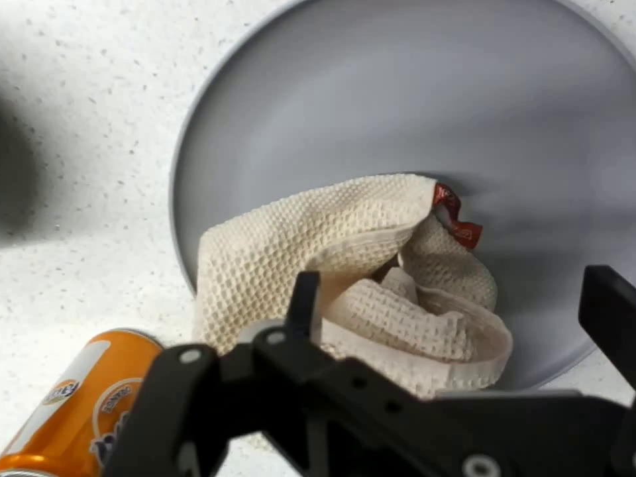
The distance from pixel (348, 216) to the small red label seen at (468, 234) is 69 millimeters.
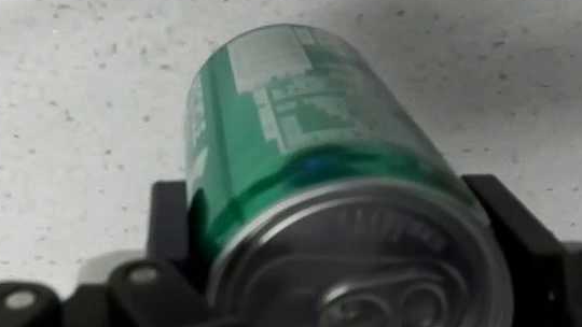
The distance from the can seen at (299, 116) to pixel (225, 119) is 19 millimeters.
